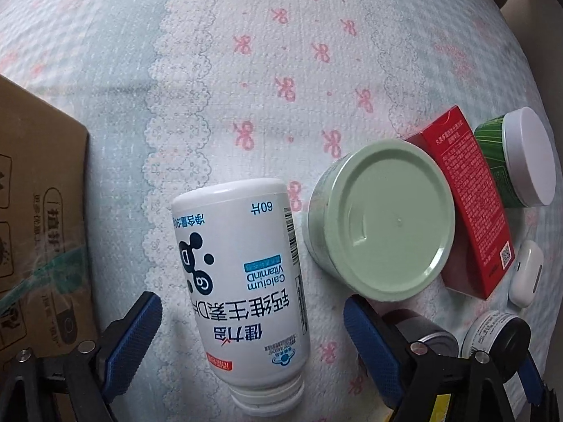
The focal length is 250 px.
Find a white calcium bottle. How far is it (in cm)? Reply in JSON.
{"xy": [242, 293], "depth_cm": 8.3}
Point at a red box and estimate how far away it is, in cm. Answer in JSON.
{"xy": [467, 207], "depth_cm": 9.0}
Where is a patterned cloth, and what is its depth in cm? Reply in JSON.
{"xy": [254, 80], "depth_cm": 12.3}
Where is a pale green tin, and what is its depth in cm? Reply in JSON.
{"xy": [383, 219], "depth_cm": 9.0}
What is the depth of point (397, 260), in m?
0.091
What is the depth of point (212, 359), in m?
0.093
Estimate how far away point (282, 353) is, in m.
0.087
